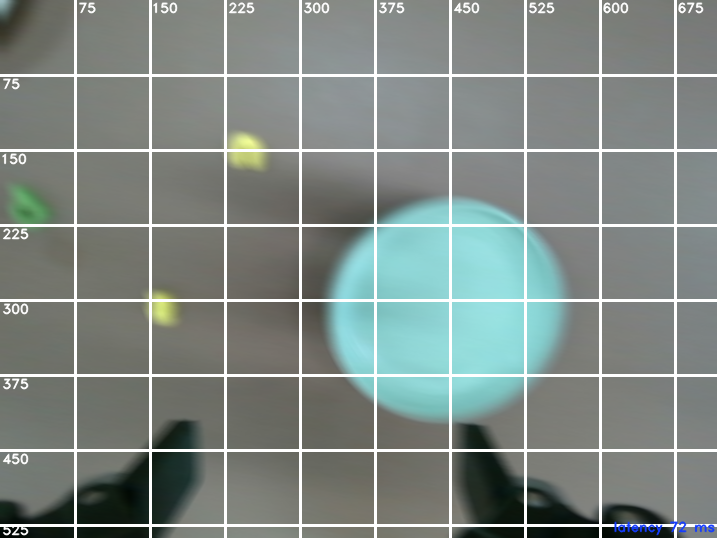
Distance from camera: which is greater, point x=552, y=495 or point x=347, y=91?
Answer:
point x=347, y=91
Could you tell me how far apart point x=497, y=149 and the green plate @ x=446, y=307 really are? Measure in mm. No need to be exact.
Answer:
140 millimetres
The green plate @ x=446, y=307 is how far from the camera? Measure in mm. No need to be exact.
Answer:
398 millimetres
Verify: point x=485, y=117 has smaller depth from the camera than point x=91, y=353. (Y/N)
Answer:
Y
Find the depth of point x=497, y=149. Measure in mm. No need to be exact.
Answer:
365 millimetres
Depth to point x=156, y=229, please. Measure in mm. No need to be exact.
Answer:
381 millimetres
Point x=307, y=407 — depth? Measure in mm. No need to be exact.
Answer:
431 millimetres
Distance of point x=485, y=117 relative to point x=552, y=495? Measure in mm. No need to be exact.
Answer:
312 millimetres
